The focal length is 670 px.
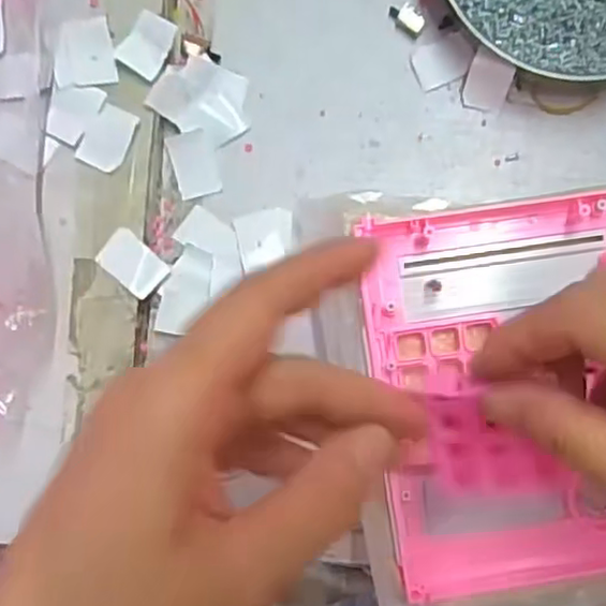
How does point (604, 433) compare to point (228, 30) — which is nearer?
point (604, 433)

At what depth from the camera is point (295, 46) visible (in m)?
0.342

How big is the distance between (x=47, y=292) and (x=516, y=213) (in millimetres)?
217

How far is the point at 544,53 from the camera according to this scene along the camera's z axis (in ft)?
1.050

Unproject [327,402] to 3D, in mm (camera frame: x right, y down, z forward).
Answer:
(9, 31, 210)

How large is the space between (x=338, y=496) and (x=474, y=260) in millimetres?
154

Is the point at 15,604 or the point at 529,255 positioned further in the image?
the point at 529,255

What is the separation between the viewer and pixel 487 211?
11.60 inches

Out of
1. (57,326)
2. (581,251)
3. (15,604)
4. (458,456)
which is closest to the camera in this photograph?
(15,604)

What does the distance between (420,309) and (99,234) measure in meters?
0.154

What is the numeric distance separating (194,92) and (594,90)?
7.61 inches

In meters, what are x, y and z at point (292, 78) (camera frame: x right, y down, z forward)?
(-0.003, -0.108, 0.340)

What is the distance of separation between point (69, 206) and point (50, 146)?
0.093 feet

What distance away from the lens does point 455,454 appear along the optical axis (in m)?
0.236

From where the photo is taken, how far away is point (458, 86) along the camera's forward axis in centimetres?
33.1

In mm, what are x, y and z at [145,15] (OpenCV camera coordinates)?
(-70, -132, 337)

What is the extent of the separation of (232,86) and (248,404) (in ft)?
0.643

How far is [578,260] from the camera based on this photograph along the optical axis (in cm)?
28.9

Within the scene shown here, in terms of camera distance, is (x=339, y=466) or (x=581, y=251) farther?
(x=581, y=251)

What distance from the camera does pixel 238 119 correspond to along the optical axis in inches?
13.36

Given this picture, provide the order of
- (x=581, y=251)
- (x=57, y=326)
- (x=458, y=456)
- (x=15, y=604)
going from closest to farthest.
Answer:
(x=15, y=604) → (x=458, y=456) → (x=581, y=251) → (x=57, y=326)

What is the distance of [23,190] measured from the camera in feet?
1.108

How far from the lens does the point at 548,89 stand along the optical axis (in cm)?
32.4
